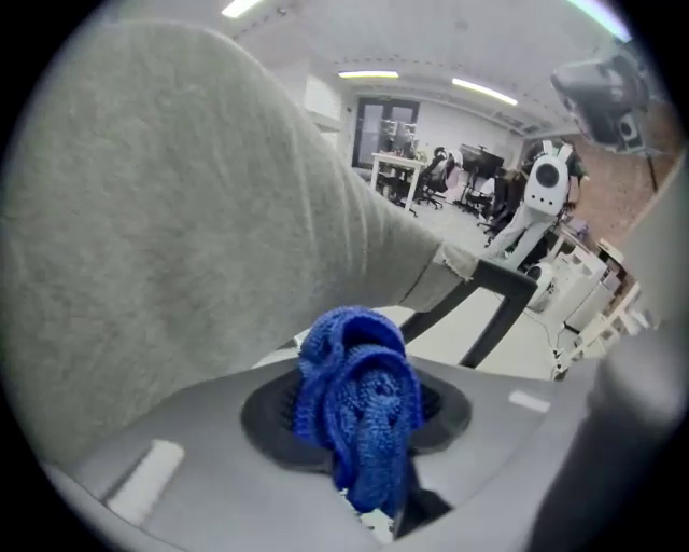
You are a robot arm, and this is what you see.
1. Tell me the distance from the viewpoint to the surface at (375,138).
The distance between the camera and the surface at (375,138) comes out to 4.20 m.
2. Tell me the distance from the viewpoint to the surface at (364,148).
The distance between the camera and the surface at (364,148) comes out to 4.50 m.
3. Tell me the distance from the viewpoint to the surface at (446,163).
The distance between the camera and the surface at (446,163) comes out to 2.42 m.
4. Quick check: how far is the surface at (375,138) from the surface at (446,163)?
The distance from the surface at (375,138) to the surface at (446,163) is 2.99 m.
